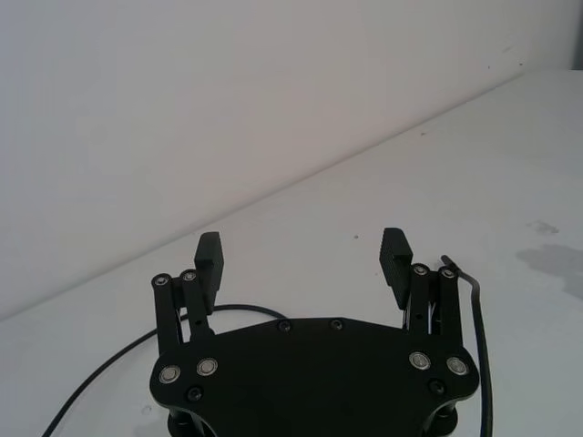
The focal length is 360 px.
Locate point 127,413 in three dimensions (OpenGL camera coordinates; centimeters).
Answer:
(-13.0, -15.5, -28.4)

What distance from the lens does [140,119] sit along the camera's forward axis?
0.420 metres

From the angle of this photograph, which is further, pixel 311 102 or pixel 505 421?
pixel 311 102

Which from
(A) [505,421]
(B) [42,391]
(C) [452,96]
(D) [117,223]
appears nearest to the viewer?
(A) [505,421]

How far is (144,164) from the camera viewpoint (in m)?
0.444

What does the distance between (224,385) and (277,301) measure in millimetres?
264

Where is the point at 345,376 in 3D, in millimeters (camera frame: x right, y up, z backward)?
(15, -43, -99)

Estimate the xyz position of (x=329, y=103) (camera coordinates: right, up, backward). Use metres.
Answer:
(0.056, 0.170, -0.521)

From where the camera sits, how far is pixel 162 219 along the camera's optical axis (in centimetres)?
48.7

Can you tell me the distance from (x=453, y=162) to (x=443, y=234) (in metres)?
0.160

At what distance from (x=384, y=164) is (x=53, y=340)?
477mm

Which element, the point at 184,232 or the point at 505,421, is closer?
the point at 505,421

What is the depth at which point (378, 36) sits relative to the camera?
510mm

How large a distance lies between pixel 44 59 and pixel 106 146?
0.330 ft

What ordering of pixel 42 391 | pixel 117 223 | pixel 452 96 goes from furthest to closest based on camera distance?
pixel 452 96, pixel 117 223, pixel 42 391

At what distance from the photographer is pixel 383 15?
500 mm

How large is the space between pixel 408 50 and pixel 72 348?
1.966ft

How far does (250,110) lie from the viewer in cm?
47.7

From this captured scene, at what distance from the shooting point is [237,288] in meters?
0.390

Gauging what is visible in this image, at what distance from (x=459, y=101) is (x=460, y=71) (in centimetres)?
5.4

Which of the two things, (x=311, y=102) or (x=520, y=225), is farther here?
(x=311, y=102)

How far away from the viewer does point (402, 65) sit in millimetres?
557

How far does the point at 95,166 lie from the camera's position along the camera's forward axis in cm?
41.8
